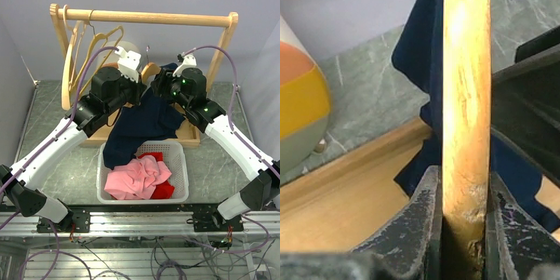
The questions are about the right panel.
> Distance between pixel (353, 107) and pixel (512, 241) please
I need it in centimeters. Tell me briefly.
The straight-line distance between pixel (353, 107) and pixel (512, 241) is 56.5 centimeters.
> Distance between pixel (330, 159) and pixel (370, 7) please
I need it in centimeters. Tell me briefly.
The straight-line distance between pixel (330, 159) and pixel (370, 7) is 24.2 centimeters.
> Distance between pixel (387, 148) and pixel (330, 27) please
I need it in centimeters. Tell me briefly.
The straight-line distance between pixel (387, 148) and pixel (330, 27) is 22.1 centimeters.
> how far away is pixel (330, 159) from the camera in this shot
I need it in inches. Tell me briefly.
The range from the camera to pixel (330, 159) is 23.5 inches.
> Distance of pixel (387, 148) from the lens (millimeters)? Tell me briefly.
From where the picture was taken, pixel (387, 148) is about 561 millimeters away.
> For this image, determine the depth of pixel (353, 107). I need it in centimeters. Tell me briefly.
The camera sees pixel (353, 107) at a depth of 63.8 centimeters.
